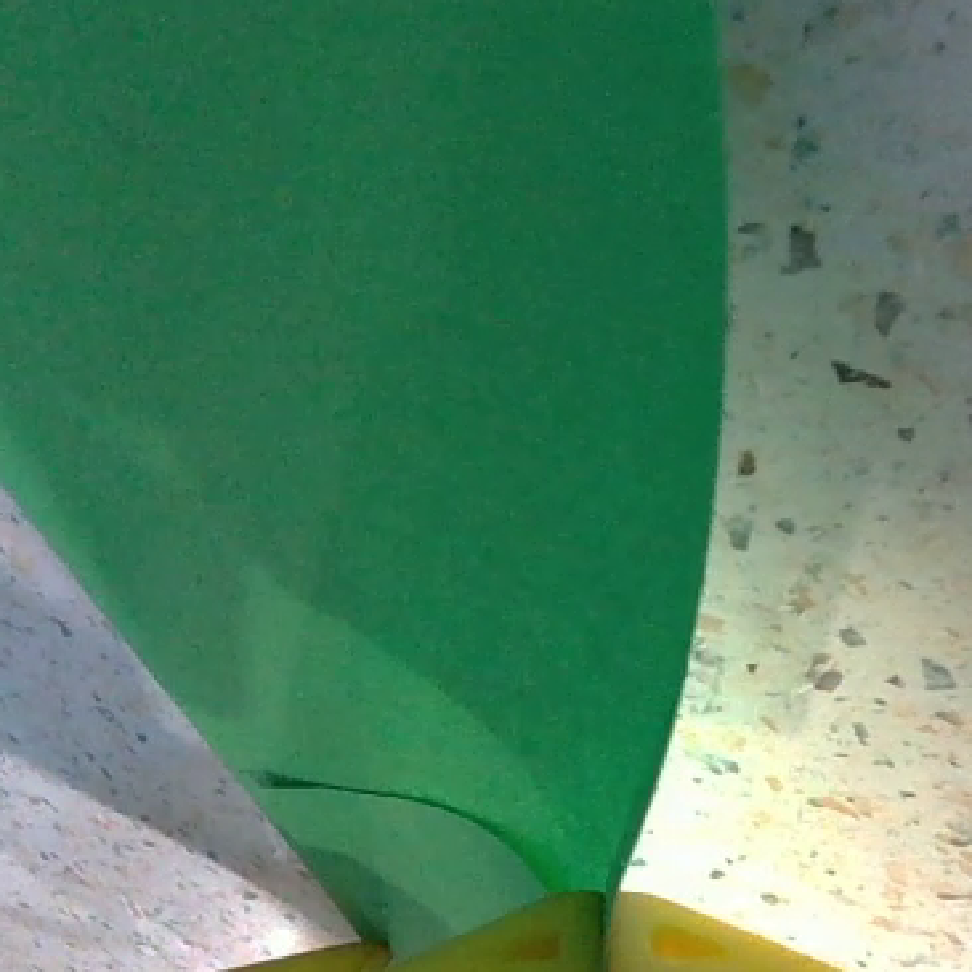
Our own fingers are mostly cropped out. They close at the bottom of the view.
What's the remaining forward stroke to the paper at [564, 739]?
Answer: 0.9 inches
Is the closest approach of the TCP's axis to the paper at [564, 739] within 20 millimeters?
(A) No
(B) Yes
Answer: B
